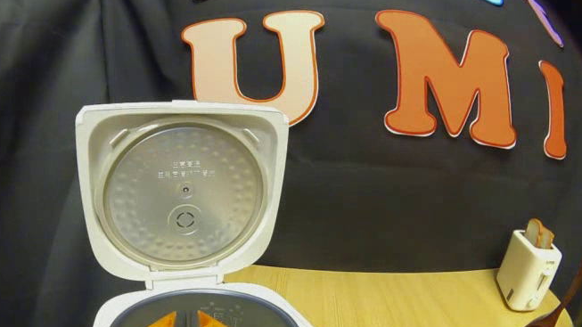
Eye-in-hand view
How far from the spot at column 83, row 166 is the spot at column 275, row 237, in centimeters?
51.7 centimeters.
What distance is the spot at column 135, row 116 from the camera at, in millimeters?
259 millimeters.
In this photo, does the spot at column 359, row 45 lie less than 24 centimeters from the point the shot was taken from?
No.
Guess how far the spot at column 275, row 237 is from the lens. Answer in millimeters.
676 millimeters.
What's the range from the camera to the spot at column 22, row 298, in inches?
14.4 inches.
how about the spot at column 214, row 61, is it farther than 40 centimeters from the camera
Yes.
